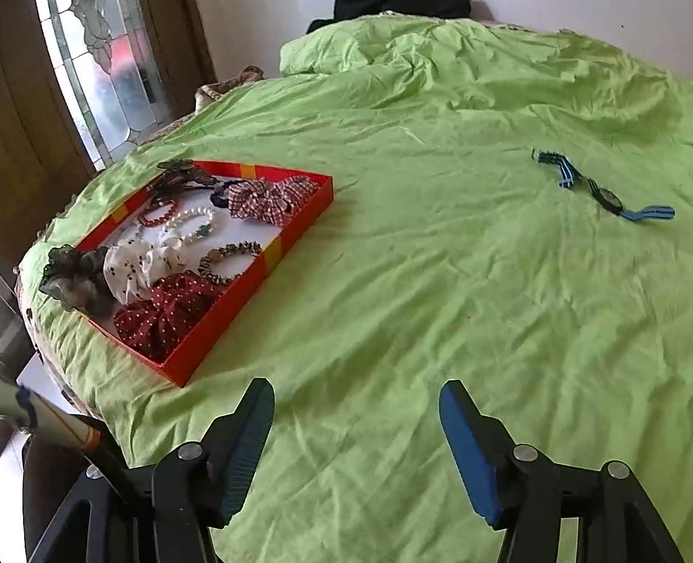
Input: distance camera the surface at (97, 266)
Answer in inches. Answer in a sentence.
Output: The surface at (97, 266) sits about 10.0 inches away.
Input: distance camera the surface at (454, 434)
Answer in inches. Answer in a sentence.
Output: The surface at (454, 434) sits about 3.6 inches away.
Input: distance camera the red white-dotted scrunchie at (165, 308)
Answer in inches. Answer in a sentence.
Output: The red white-dotted scrunchie at (165, 308) sits about 8.9 inches away.
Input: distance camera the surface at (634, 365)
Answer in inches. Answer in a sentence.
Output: The surface at (634, 365) sits about 7.3 inches away.
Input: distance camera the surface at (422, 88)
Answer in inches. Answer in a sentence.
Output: The surface at (422, 88) sits about 21.8 inches away.
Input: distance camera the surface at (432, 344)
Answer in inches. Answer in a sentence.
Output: The surface at (432, 344) sits about 9.1 inches away.
